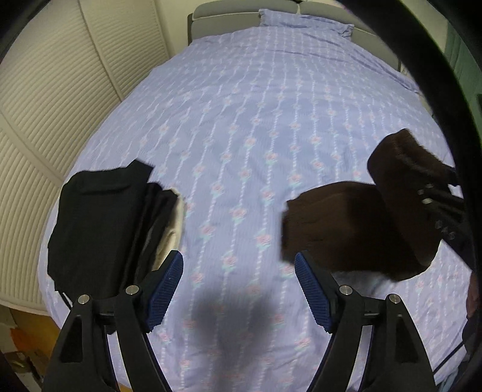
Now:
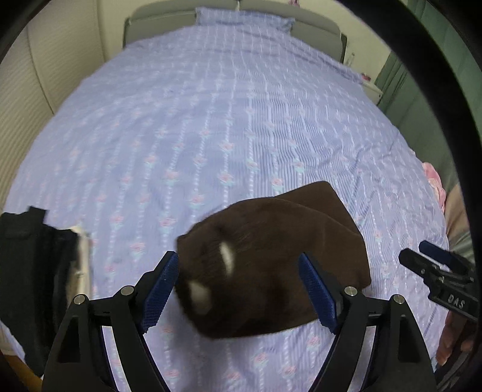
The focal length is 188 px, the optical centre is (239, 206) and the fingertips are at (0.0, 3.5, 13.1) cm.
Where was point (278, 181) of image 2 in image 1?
[357, 173]
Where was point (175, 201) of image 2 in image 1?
[275, 178]
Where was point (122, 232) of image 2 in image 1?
[222, 199]
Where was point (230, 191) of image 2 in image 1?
[322, 176]
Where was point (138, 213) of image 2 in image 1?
[241, 184]
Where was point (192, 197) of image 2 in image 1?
[291, 176]
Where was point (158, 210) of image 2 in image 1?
[260, 183]
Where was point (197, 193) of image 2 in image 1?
[295, 174]
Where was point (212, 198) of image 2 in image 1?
[308, 179]
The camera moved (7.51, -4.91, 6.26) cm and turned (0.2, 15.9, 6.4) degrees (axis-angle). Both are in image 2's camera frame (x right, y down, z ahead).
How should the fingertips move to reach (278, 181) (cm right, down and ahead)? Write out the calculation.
Match in image 1: (357, 173)
Lens distortion: too large to triangulate
Estimated depth ≈ 36.5 cm
Right of the camera = (x - centre x) · depth / focal length = (278 - 239) · 36.5 / 188 = 7.6 cm
Down from the camera = (y - centre y) · depth / focal length = (181 - 206) · 36.5 / 188 = -4.9 cm
Offset = (right, down, depth) - fingertips = (7.6, -4.9, 36.5) - (0.0, 3.5, 13.1) = (7.6, -8.4, 23.4) cm
Between the fingers? no
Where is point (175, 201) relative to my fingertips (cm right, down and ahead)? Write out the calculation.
Match in image 1: (275, 178)
Lens distortion: too large to triangulate
Estimated depth ≈ 32.1 cm
Right of the camera ≈ -11.4 cm
Down from the camera ≈ -0.9 cm
Offset = (right, down, depth) - fingertips = (-11.4, -0.9, 32.1) - (0.0, 3.5, 13.1) = (-11.4, -4.4, 19.0) cm
Between the fingers? no
